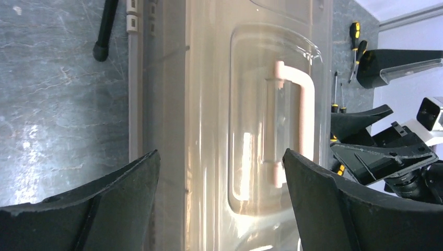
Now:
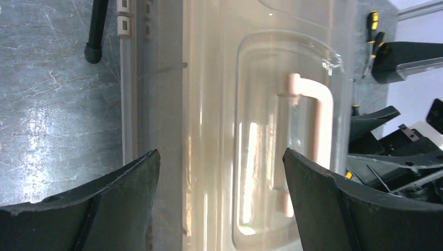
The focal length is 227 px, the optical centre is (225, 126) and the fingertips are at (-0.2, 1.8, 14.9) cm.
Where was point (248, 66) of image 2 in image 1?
[239, 52]
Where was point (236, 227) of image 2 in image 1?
[232, 194]
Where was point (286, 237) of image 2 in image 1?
[279, 205]
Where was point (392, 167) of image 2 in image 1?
[378, 156]
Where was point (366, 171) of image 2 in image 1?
[354, 160]
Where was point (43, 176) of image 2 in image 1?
[51, 163]
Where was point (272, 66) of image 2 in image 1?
[261, 54]
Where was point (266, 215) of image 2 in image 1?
[259, 184]
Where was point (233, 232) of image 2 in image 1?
[229, 198]
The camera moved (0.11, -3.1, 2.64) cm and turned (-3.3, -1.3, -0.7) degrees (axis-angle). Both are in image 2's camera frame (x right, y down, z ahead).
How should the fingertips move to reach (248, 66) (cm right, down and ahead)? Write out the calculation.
Same point in image 1: (239, 52)
Lens distortion: small
With the camera's turn undone = (239, 52) rotated by (3.3, 1.3, 0.7) degrees = (246, 37)
Disparity in y = 37 − 66 = -29 px
Pixels from centre = 37 − 126 = -89 px
Depth = (focal length × move down − pixels from centre × move ahead) / disparity = (227 × (-3.1) − (-89) × 2.64) / (-29) = (-703.7 − (-234.96)) / (-29) = -468.74 / (-29) = 16.2 cm
Right of the camera = (x − centre x) × depth / focal length = (248 − 225) × 16.2 / 227 = 1.6 cm
Down from the camera = (y − centre y) × depth / focal length = (66 − 126) × 16.2 / 227 = -4.3 cm
From the fingertips = (right, down, depth) − fingertips = (1.6, -4.3, 16.2) − (-0.2, 1.8, 14.9) = (1.8, -6.1, 1.3) cm
Between the fingers? no
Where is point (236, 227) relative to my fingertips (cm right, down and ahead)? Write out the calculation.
Same point in image 1: (232, 194)
Lens distortion: small
With the camera's turn undone = (232, 194) rotated by (3.3, 1.3, 0.7) degrees = (236, 180)
Disparity in y = 180 − 227 = -47 px
Pixels from centre = 180 − 126 = 54 px
Depth = (focal length × move down − pixels from centre × move ahead) / disparity = (227 × (-3.1) − 54 × 2.64) / (-47) = (-703.7 − 142.56) / (-47) = -846.26 / (-47) = 18.0 cm
Right of the camera = (x − centre x) × depth / focal length = (236 − 225) × 18.0 / 227 = 0.9 cm
Down from the camera = (y − centre y) × depth / focal length = (227 − 126) × 18.0 / 227 = 8.0 cm
From the fingertips = (right, down, depth) − fingertips = (0.9, 8.0, 18.0) − (-0.2, 1.8, 14.9) = (1.1, 6.2, 3.1) cm
Between the fingers? no
